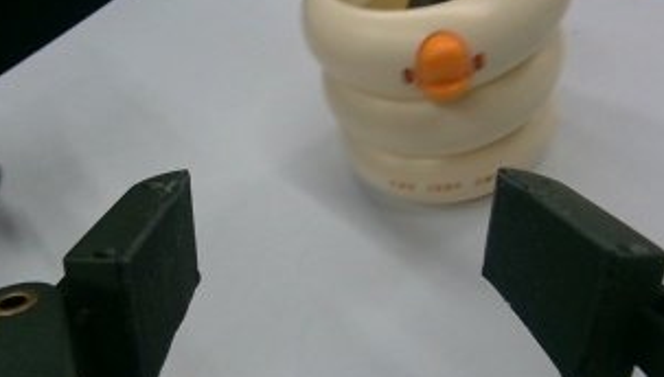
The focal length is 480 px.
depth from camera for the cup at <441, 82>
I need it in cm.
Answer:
Around 16.4 centimeters.
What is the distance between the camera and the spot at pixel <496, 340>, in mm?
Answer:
Around 184 millimeters.
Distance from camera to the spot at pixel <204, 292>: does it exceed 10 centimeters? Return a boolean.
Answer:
True
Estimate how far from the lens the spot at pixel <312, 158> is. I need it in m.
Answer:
Around 0.272 meters.
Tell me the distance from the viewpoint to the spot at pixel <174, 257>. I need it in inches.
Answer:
Around 3.5 inches.
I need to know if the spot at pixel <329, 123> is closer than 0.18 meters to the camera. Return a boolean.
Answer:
False
